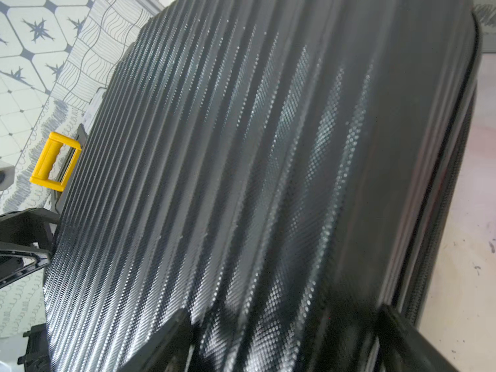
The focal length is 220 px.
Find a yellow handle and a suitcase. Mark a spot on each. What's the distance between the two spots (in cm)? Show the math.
Yellow handle: pixel (56, 141), depth ≈ 52.1 cm
Suitcase: pixel (263, 180), depth ≈ 9.4 cm
Offset across the image ≈ 53.3 cm
Depth offset = 52.1 - 9.4 = 42.7 cm
Straight-line distance = sqrt(offset across the image^2 + depth offset^2) = sqrt(53.3^2 + 42.7^2) = 68.3 cm
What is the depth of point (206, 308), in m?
0.10
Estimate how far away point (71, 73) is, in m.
0.57
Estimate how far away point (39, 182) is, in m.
0.52
